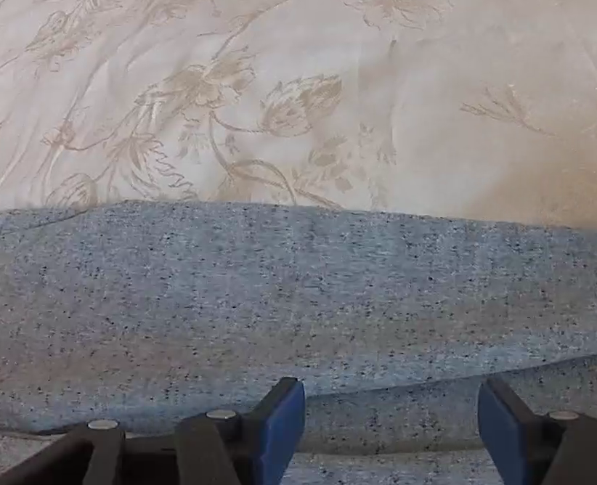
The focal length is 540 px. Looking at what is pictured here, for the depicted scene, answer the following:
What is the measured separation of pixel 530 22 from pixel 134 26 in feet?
1.144

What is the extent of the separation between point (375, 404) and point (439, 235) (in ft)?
0.316

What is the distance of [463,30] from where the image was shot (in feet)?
1.202

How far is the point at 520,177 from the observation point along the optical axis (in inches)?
11.50

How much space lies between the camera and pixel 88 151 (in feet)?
1.280

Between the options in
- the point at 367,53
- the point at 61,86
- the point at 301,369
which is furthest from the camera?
the point at 61,86

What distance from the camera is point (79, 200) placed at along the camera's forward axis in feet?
1.206

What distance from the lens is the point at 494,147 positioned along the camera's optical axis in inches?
12.06

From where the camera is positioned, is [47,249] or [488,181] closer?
[488,181]

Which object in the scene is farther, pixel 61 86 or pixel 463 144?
pixel 61 86

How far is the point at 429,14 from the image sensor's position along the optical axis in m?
0.383

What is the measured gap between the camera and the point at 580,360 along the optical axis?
23.5 cm

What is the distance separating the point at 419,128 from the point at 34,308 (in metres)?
0.271

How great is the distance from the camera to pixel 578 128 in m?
0.300

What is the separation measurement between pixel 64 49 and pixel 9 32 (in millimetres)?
148

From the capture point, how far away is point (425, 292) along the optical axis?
0.271m

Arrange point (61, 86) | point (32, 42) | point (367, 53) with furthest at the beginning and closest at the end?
point (32, 42), point (61, 86), point (367, 53)

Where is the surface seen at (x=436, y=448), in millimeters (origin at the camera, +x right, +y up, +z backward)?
(61, -94, -228)

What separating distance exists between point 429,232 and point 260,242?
9.4 centimetres

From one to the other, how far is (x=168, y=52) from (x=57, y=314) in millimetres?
235

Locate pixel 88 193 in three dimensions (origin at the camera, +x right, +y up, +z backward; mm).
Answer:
(-151, 36, -368)

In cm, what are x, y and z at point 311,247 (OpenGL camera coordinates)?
(0.7, -0.3, -29.7)
